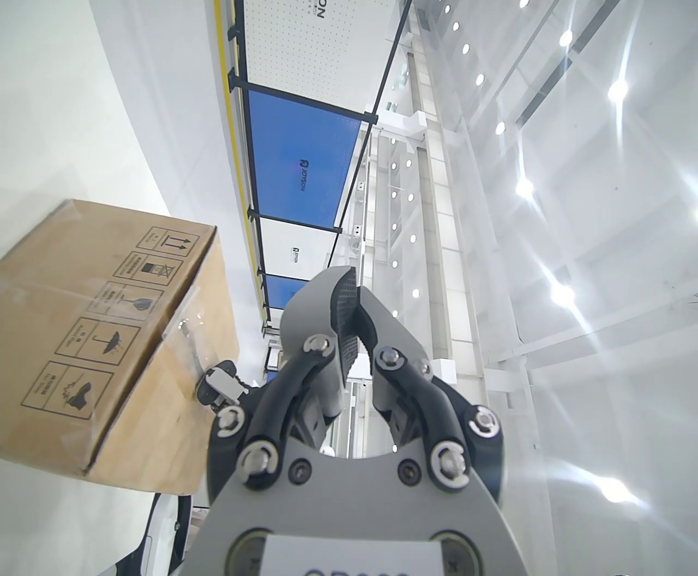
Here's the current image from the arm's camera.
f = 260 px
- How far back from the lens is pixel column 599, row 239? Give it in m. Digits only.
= 6.16
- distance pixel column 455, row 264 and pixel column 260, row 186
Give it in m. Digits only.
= 8.33
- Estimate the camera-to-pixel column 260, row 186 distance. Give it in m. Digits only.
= 2.84
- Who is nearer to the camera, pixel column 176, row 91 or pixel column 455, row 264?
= pixel column 176, row 91
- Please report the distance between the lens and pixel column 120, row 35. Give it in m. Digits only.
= 0.85
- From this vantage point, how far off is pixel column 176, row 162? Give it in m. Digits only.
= 1.45
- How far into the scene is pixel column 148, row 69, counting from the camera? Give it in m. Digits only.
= 1.05
